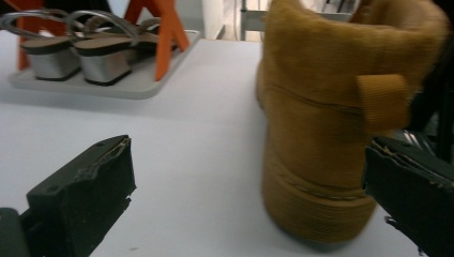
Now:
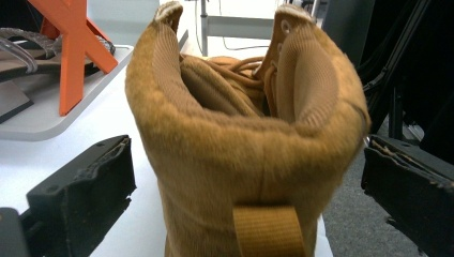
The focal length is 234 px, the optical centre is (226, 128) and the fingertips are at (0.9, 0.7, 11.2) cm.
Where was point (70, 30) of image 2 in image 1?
[167, 11]
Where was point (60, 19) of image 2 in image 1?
[162, 1]
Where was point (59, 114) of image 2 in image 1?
[154, 79]
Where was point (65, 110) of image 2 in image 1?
[159, 77]
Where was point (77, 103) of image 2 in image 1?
[166, 72]
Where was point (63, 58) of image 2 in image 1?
[160, 33]
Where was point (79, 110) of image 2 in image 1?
[167, 78]
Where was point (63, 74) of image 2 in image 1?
[159, 47]
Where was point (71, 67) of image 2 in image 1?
[163, 42]
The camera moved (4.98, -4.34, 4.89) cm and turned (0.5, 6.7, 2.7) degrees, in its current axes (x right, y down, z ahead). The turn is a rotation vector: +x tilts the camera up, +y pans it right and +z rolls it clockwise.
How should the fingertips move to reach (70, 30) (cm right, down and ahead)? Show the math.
Same point in image 1: (167, 11)
Lens distortion: small
Without the rotation = (167, 11) rotated by (-0.5, -6.7, -2.7) degrees = (132, 13)
Parallax in x = 132 - 70 = 62 px
Pixels from centre = 132 - 226 = -94 px
Depth = (focal length · move right - pixels from centre · move ahead) / parallax = (234 · 4.98 - (-94) · 4.89) / 62 = (1165.32 - (-459.66)) / 62 = 1624.98 / 62 = 26.2 cm
Right of the camera ≈ -17.7 cm
Down from the camera ≈ -11.1 cm
From the fingertips = (right, down, depth) - fingertips = (-17.7, -11.1, 26.2) - (0.9, 0.7, 11.2) = (-18.6, -11.8, 15.0) cm
Between the fingers? no
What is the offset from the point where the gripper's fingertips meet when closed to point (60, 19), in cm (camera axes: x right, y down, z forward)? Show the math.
Same point in image 1: (162, 1)
Lens distortion: small
Without the rotation = (162, 1) rotated by (-0.5, -6.7, -2.7) degrees = (126, 2)
Parallax in x = 126 - 60 = 66 px
Pixels from centre = 126 - 226 = -100 px
Depth = (focal length · move right - pixels from centre · move ahead) / parallax = (234 · 4.98 - (-100) · 4.89) / 66 = (1165.32 - (-489)) / 66 = 1654.32 / 66 = 25.1 cm
Right of the camera ≈ -18.0 cm
Down from the camera ≈ -11.8 cm
From the fingertips = (right, down, depth) - fingertips = (-18.0, -11.8, 25.1) - (0.9, 0.7, 11.2) = (-18.9, -12.5, 13.9) cm
Between the fingers? no
